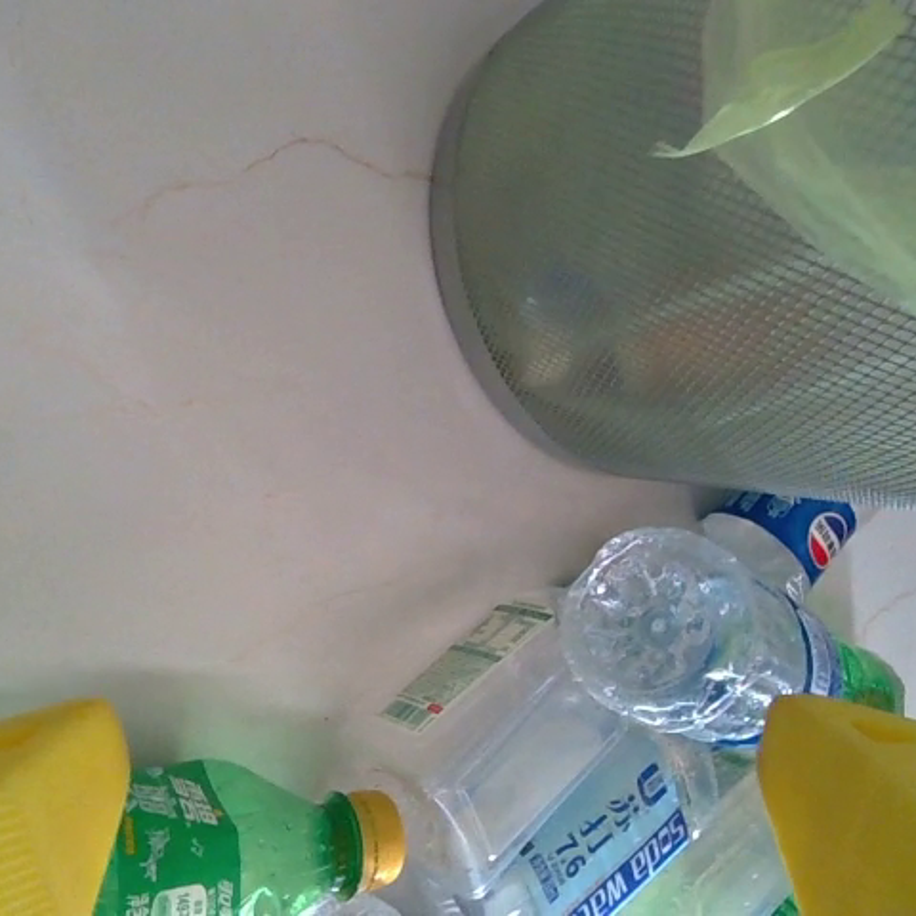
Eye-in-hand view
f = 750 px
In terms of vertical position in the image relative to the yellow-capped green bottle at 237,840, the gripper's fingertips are further up.
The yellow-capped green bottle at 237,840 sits 140 mm from the gripper's fingertips.
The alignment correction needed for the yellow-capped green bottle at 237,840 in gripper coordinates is 54 mm left and 110 mm down.
